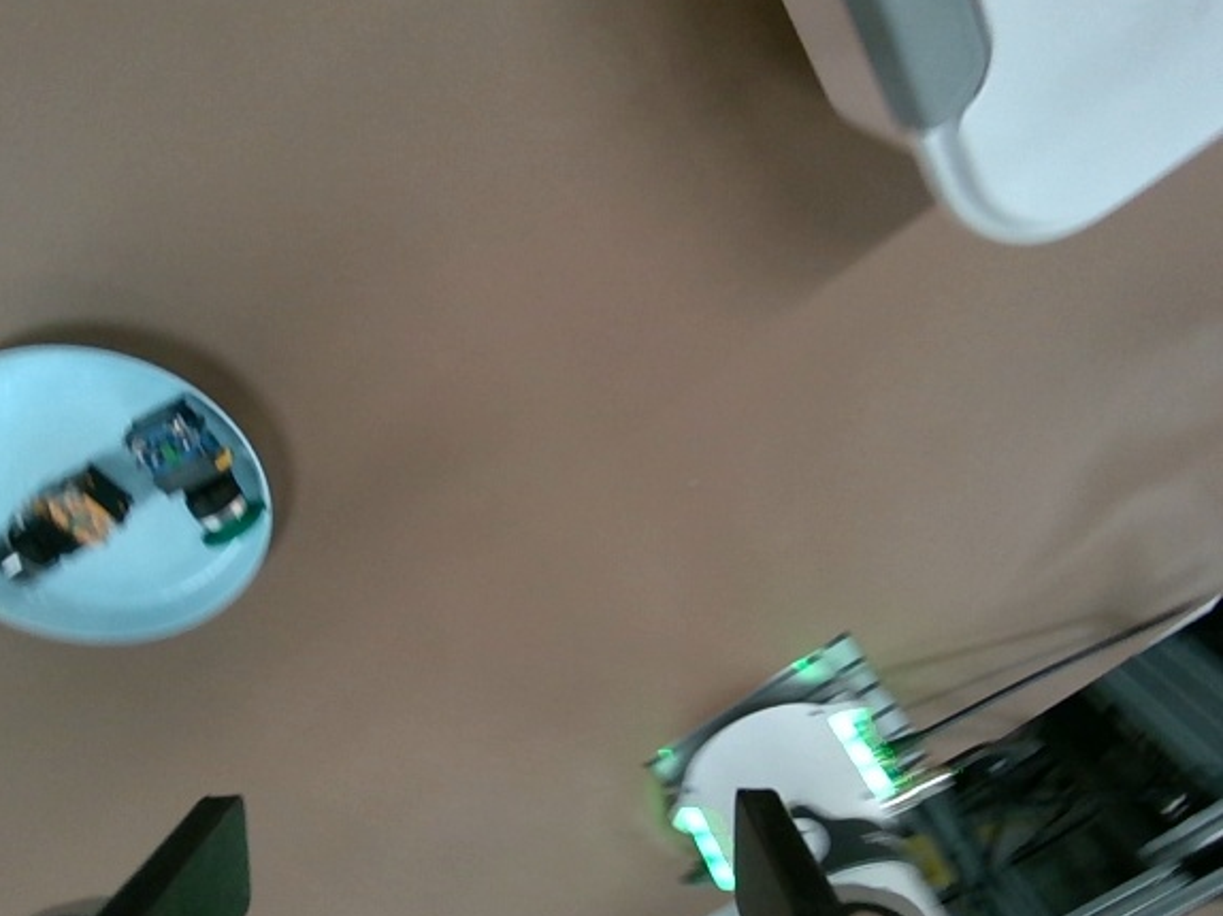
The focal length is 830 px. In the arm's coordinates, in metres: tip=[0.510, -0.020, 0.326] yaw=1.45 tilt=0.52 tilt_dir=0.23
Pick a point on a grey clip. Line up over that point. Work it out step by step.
Grey clip: pixel (915, 39)
Going straight down, the gripper lands at: (401, 282)
Error right in the image ~ 0.178 m
Error up in the image ~ 0.117 m
Image right, in the arm's axes = (cos(yaw), sin(yaw)) = (cos(1.45), sin(1.45)) = (0.121, 0.993)
Image up, in the arm's axes = (-sin(yaw), cos(yaw)) = (-0.993, 0.121)
Move = error right * image right + error up * image up = 0.178 * (0.121, 0.993) + 0.117 * (-0.993, 0.121) = (-0.095, 0.191) m
New position = tip + move = (0.510, -0.020) + (-0.095, 0.191) = (0.415, 0.171) m
Length of the move = sqrt((-0.095)**2 + 0.191**2) = 0.213 m
Lined up before moving (within 0.02 m)? 0.213 >= 0.02, so no
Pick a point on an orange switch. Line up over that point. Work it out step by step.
Orange switch: pixel (58, 520)
Going straight down, the gripper lands at: (401, 282)
Error right in the image ~ -0.194 m
Error up in the image ~ -0.101 m
Image right, in the arm's axes = (cos(yaw), sin(yaw)) = (cos(1.45), sin(1.45)) = (0.121, 0.993)
Image up, in the arm's axes = (-sin(yaw), cos(yaw)) = (-0.993, 0.121)
Move = error right * image right + error up * image up = -0.194 * (0.121, 0.993) + (-0.101) * (-0.993, 0.121) = (0.077, -0.205) m
New position = tip + move = (0.510, -0.020) + (0.077, -0.205) = (0.587, -0.225) m
Length of the move = sqrt(0.077**2 + (-0.205)**2) = 0.219 m
Lined up before moving (within 0.02 m)? 0.219 >= 0.02, so no
